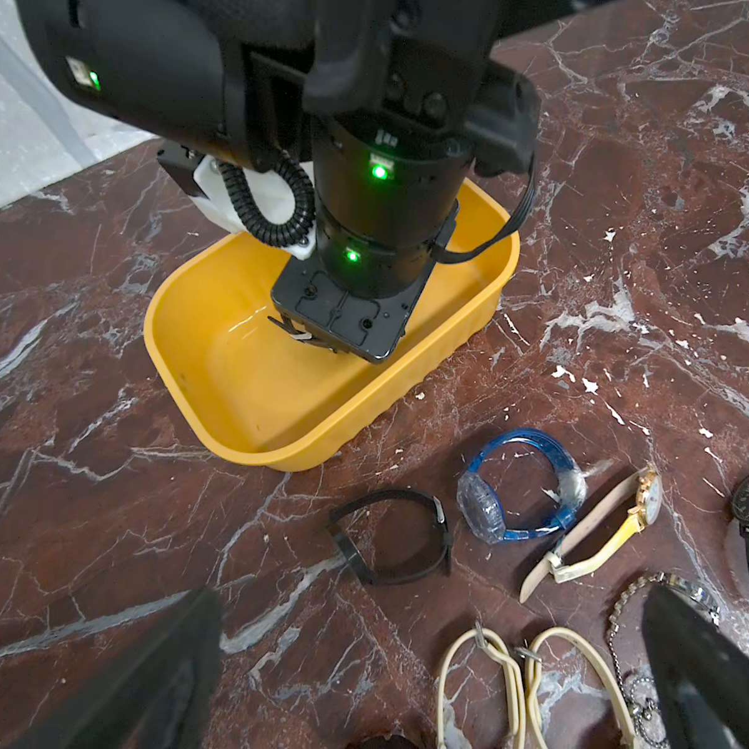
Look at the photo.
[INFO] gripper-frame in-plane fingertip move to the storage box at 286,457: 0.082m to the left; 0.057m down
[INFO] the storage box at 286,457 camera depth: 0.233m
